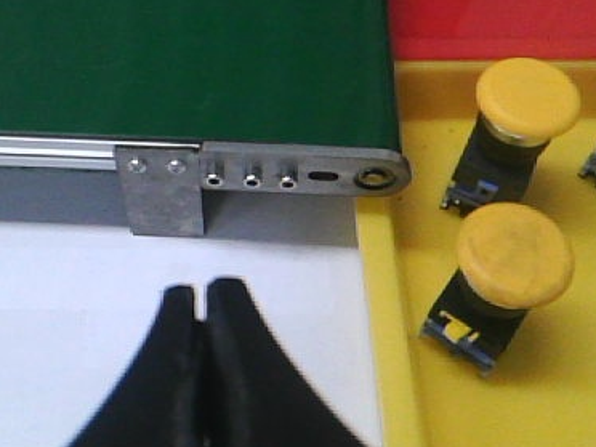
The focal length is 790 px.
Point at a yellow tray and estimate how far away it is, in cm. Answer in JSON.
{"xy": [590, 428], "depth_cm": 30.2}
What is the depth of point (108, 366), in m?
0.327
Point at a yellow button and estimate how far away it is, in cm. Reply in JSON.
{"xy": [515, 258], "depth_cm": 26.4}
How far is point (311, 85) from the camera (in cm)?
31.8
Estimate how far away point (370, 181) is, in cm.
30.8
